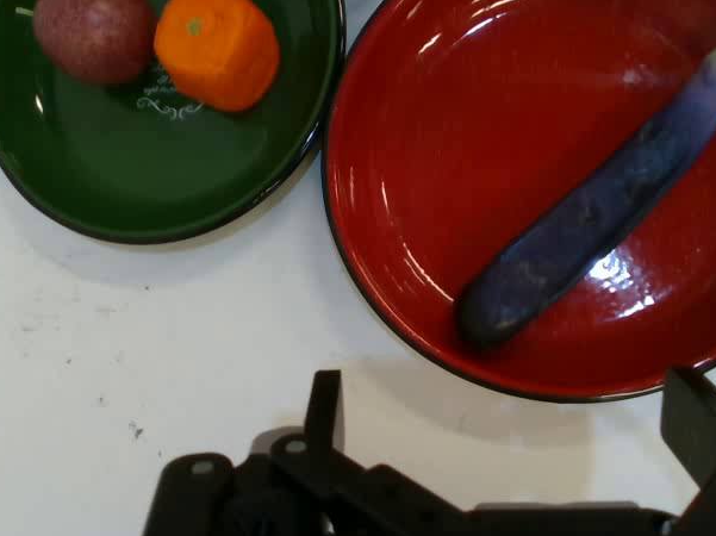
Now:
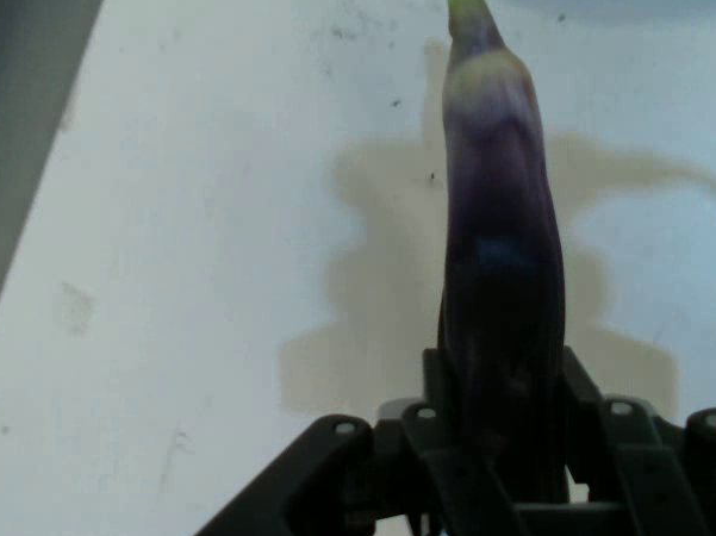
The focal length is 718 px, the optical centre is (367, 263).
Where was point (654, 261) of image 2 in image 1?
[238, 413]
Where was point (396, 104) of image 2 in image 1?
[69, 361]
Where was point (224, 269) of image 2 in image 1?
out of view
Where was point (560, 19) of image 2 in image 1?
[149, 288]
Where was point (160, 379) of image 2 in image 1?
out of view
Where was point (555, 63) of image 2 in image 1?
[153, 314]
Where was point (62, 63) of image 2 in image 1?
out of view
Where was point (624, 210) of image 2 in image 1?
[213, 388]
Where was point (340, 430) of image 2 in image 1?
on the gripper
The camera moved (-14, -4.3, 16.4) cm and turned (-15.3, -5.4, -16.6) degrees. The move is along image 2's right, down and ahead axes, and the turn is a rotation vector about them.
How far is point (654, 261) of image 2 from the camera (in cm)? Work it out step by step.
Match in image 1: (238, 413)
Lens distortion: small
Without the rotation = (238, 413) rotated by (15.3, 5.4, 16.6) degrees = (299, 189)
Shift in x = 299 - 654 = -355 px
Pixels from centre = 299 - 367 = -68 px
Depth = (focal length * move right - pixels from centre * move ahead) / shift = (718 * (-14) - (-68) * 16.4) / (-355) = (-10052 - (-1115.2)) / (-355) = -8936.8 / (-355) = 25.2 cm
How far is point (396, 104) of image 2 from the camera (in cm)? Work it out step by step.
Match in image 1: (69, 361)
Lens distortion: small
Without the rotation = (69, 361) rotated by (15.3, 5.4, 16.6) degrees = (154, 92)
Shift in x = 154 - 396 = -242 px
Pixels from centre = 154 - 367 = -213 px
Depth = (focal length * move right - pixels from centre * move ahead) / shift = (718 * (-14) - (-213) * 16.4) / (-242) = (-10052 - (-3493.2)) / (-242) = -6558.8 / (-242) = 27.1 cm
